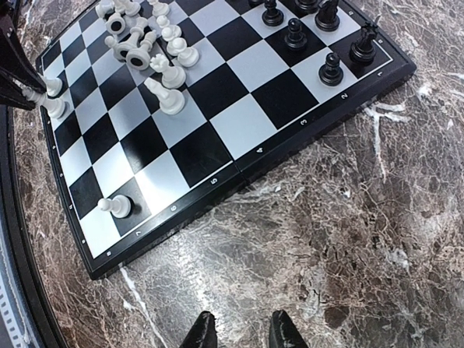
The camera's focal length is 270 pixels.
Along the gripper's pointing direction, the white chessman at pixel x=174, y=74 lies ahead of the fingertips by 12 cm.
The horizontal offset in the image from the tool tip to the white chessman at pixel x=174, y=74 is 5 cm to the left.
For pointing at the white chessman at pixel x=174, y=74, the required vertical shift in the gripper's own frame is up.
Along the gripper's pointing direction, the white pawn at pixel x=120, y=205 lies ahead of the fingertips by 8 cm.
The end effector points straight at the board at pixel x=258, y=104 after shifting 1 cm to the right and 6 cm up.
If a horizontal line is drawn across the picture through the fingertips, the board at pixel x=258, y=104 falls above it.
